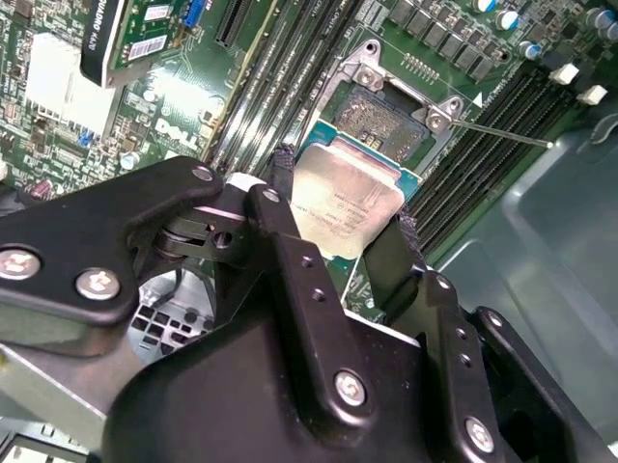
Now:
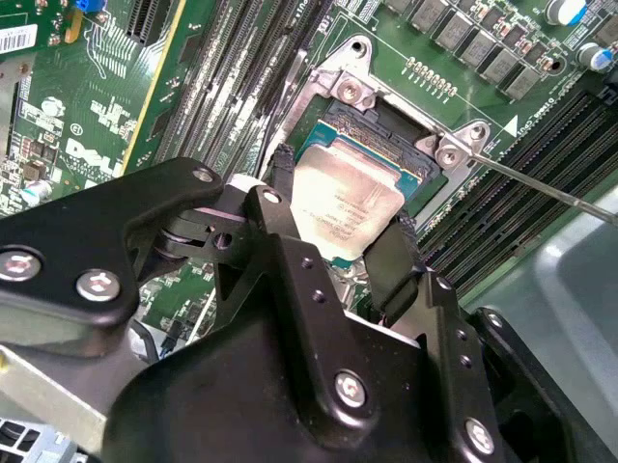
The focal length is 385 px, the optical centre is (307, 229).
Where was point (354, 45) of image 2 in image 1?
[368, 46]
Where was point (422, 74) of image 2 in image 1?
[415, 65]
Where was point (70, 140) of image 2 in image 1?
[159, 119]
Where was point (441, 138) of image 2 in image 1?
[430, 109]
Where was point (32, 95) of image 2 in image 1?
[136, 87]
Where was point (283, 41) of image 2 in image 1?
[320, 44]
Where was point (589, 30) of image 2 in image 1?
[524, 32]
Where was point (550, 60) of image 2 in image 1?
[500, 53]
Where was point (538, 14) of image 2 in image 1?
[490, 23]
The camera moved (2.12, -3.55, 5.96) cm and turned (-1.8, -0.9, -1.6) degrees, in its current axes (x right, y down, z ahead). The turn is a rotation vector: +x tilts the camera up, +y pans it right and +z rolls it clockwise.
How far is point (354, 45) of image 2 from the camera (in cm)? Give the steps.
Match in image 1: (368, 46)
Lens distortion: small
With the camera's turn undone = (368, 46) rotated by (1.8, 0.9, 1.6) degrees = (381, 32)
Parallax in x = 381 - 354 = 27 px
Pixels from centre = 381 - 307 = 74 px
Depth = (focal length * move right - pixels from centre * move ahead) / parallax = (385 * 2.12 - 74 * 5.96) / 27 = (816.2 - 441.04) / 27 = 375.16 / 27 = 13.9 cm
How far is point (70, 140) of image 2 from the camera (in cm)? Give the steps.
Match in image 1: (159, 119)
Lens distortion: small
With the camera's turn undone = (159, 119) rotated by (1.8, 0.9, 1.6) degrees = (168, 102)
Parallax in x = 168 - 70 = 98 px
Pixels from centre = 168 - 307 = -139 px
Depth = (focal length * move right - pixels from centre * move ahead) / parallax = (385 * 2.12 - (-139) * 5.96) / 98 = (816.2 - (-828.44)) / 98 = 1644.64 / 98 = 16.8 cm
